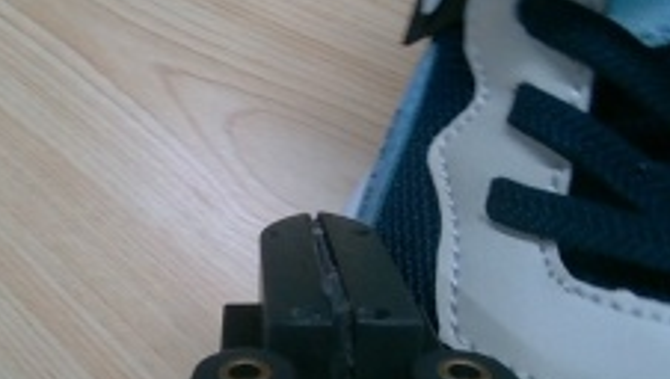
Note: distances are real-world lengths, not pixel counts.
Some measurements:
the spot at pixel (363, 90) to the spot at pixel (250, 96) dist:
3.2 centimeters
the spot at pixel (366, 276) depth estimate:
8.8 centimeters
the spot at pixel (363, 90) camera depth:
18.4 centimeters
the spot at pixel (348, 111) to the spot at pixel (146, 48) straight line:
6.8 centimeters
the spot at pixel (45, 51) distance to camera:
20.1 centimeters
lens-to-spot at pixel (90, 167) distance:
17.6 centimeters
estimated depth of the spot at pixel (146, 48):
19.8 centimeters
